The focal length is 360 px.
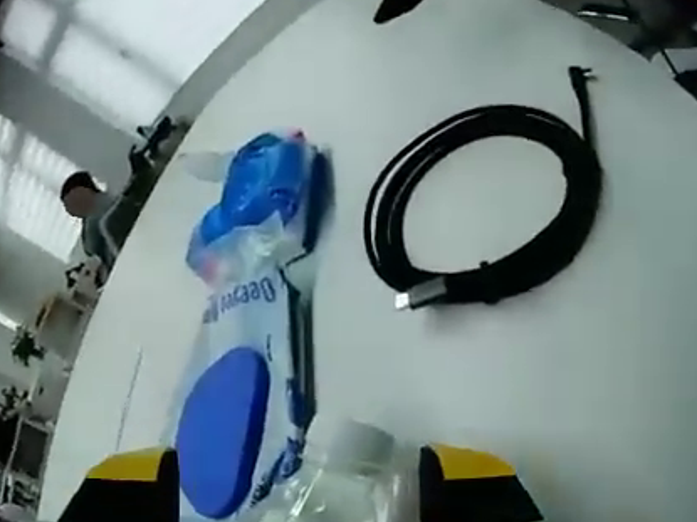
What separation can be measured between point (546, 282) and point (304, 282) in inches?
6.22

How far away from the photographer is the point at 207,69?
1977 millimetres

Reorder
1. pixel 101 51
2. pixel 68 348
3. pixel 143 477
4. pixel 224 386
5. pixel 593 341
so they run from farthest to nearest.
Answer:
pixel 68 348, pixel 101 51, pixel 224 386, pixel 593 341, pixel 143 477

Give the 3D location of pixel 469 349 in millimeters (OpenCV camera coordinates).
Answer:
(52, 37, 143)

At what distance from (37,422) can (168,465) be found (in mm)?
2984

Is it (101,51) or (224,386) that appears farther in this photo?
(101,51)

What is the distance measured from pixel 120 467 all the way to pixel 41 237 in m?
4.805

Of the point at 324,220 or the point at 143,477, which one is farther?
the point at 324,220

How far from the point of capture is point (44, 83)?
5.864ft

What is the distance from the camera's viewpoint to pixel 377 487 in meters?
0.110

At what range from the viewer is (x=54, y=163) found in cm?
239.7

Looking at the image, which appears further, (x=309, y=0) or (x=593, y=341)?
(x=309, y=0)

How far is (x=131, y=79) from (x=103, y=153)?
80.8cm

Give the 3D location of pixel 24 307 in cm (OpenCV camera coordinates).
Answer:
(-471.7, 60.2, 356.9)

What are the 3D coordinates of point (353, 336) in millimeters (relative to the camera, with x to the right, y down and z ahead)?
(3, 40, 188)

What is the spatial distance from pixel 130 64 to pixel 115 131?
64.1 cm

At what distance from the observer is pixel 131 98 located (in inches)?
81.96

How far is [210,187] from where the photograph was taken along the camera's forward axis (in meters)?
0.539

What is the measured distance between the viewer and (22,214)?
9.265 ft

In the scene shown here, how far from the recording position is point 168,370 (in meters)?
0.310

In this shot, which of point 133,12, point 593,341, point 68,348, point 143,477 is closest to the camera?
point 143,477

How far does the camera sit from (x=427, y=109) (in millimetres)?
259

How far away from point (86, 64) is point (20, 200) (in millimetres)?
2089
